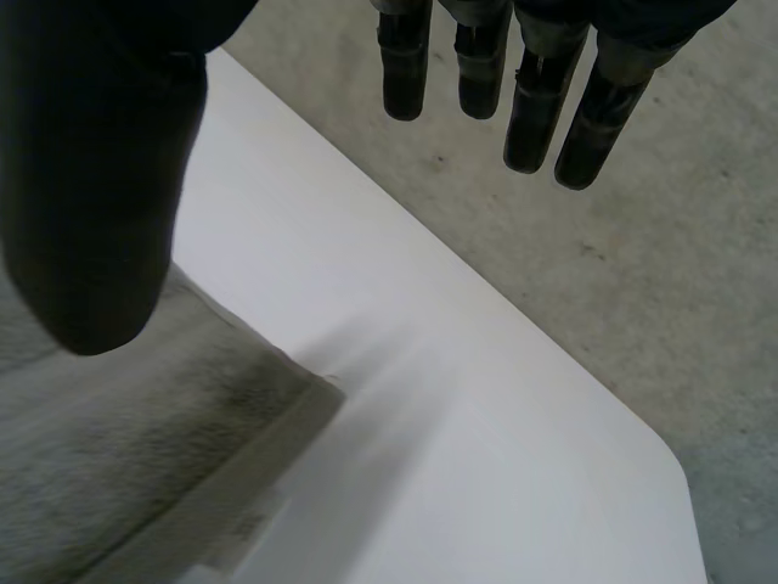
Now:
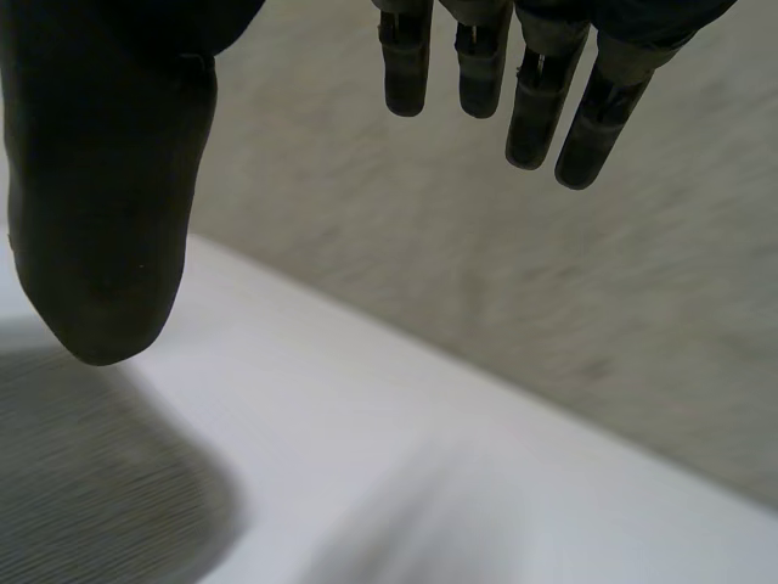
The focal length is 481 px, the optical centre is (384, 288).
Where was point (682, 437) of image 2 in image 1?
[484, 244]
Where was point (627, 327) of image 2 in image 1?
[471, 127]
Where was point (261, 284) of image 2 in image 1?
out of view
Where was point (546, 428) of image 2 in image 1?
[361, 199]
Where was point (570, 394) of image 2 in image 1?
[404, 185]
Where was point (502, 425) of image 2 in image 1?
[316, 178]
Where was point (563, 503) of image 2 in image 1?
[327, 237]
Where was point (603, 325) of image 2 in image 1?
[451, 120]
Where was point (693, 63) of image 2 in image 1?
out of view
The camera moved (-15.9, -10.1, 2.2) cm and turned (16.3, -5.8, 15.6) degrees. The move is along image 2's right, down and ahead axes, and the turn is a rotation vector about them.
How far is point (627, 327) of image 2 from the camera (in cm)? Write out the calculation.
Same point in image 1: (471, 127)
Lens distortion: small
With the camera's turn undone = (471, 127) rotated by (-16.3, 5.8, -15.6) degrees = (488, 243)
Parallax in x = 488 - 627 = -139 px
Pixels from centre = 488 - 384 = 104 px
Depth = (focal length · move right - pixels from centre · move ahead) / parallax = (481 · (-15.9) - 104 · 2.2) / (-139) = (-7647.9 - 228.8) / (-139) = -7876.7 / (-139) = 56.7 cm
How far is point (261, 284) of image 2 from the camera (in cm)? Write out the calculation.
Same point in image 1: out of view, so can't triangulate
Estimated depth ≈ 72.7 cm
